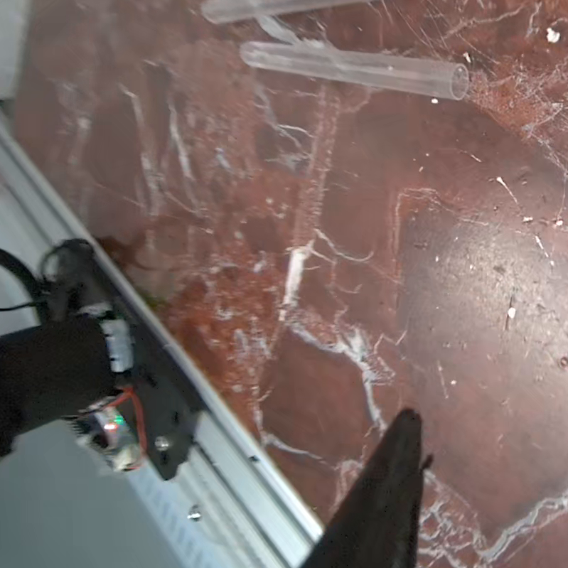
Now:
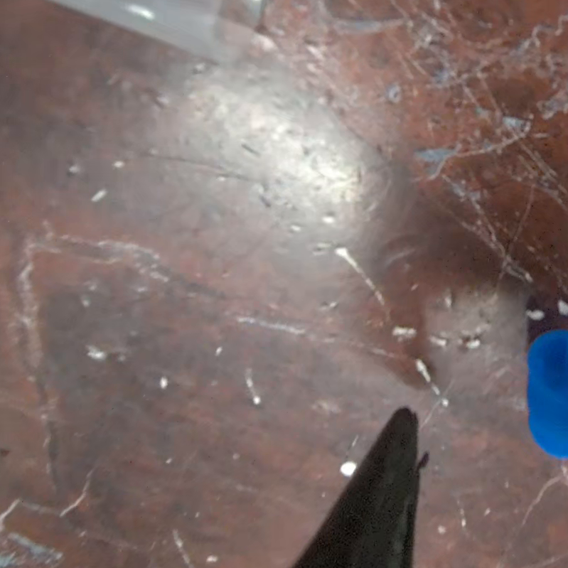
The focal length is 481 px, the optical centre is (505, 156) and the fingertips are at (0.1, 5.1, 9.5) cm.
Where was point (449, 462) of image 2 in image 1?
[559, 305]
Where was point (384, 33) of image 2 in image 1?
[506, 82]
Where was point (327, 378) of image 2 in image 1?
[498, 250]
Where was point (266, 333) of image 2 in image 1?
[475, 226]
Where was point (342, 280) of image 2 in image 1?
[500, 193]
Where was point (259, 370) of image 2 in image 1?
[471, 248]
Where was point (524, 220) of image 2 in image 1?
out of view
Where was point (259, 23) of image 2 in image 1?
[467, 90]
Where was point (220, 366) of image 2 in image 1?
[458, 247]
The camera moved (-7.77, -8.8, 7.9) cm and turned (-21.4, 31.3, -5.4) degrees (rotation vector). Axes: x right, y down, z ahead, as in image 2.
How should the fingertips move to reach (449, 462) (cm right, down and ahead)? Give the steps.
In image 1: (559, 305)
Lens distortion: small
Corrected for the turn = (559, 305) rotated by (21.4, -31.3, 5.4) degrees = (276, 113)
Parallax in y = 113 - 462 = -349 px
Pixels from centre = 113 - 156 = -43 px
Depth = (focal length * move down - pixels from centre * move ahead) / parallax = (481 * (-8.8) - (-43) * 7.9) / (-349) = (-4232.8 - (-339.7)) / (-349) = -3893.1 / (-349) = 11.2 cm
Right of the camera: about -1.3 cm
Down from the camera: about 6.7 cm
From the fingertips = (right, down, depth) - fingertips = (-1.3, 6.7, 11.2) - (0.1, 5.1, 9.5) = (-1.4, 1.6, 1.7) cm
Would closing now pinch that exact spot? no
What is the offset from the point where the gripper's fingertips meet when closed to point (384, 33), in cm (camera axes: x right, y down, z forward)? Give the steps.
In image 1: (506, 82)
Lens distortion: small
Corrected for the turn = (506, 82) rotated by (21.4, -31.3, 5.4) degrees = (207, -178)
Parallax in y = -178 - 33 = -211 px
Pixels from centre = -178 - 156 = -334 px
Depth = (focal length * move down - pixels from centre * move ahead) / parallax = (481 * (-8.8) - (-334) * 7.9) / (-211) = (-4232.8 - (-2638.6)) / (-211) = -1594.2 / (-211) = 7.6 cm
Right of the camera = (x - centre x) * depth / focal length = (384 - 505) * 7.6 / 481 = -1.9 cm
Down from the camera = (y - centre y) * depth / focal length = (33 - 156) * 7.6 / 481 = -1.9 cm
From the fingertips = (right, down, depth) - fingertips = (-1.9, -1.9, 7.6) - (0.1, 5.1, 9.5) = (-2.0, -7.0, -1.9) cm
Would closing now pinch that exact spot? no
